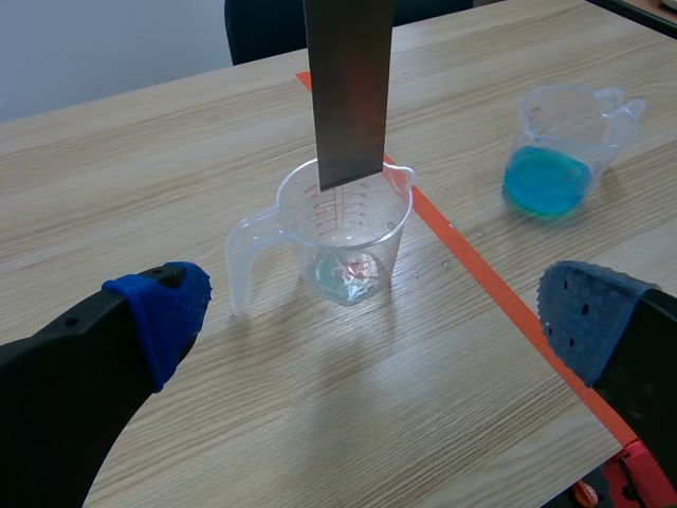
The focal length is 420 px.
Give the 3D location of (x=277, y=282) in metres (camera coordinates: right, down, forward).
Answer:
(-0.055, 0.017, 0.356)

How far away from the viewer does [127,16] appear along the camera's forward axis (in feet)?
2.905

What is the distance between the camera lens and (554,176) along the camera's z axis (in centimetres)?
35.6

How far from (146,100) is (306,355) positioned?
42.0 centimetres

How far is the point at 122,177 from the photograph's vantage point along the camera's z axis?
442mm

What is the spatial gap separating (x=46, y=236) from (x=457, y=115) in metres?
0.460

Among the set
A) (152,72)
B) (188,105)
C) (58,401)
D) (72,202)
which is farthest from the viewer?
(152,72)

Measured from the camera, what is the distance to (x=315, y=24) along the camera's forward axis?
0.531ft

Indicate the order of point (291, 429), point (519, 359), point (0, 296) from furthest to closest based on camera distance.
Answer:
point (0, 296), point (519, 359), point (291, 429)

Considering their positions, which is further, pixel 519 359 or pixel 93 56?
pixel 93 56

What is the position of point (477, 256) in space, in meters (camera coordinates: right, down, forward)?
(0.120, -0.005, 0.365)

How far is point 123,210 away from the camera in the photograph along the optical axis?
0.413m

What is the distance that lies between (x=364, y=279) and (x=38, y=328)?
26.6 cm

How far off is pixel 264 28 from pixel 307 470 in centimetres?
61.9

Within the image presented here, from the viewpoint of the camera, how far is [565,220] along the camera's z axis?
1.281ft

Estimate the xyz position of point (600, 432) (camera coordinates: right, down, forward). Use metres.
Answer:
(0.174, 0.114, 0.277)

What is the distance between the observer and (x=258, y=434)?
0.282 meters

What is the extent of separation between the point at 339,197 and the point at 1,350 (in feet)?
0.928

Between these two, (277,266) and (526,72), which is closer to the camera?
(277,266)

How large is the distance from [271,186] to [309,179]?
125 mm

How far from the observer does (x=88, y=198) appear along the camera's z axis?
1.388ft

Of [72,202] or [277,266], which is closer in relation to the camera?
[277,266]

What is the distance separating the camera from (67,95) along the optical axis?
840 millimetres
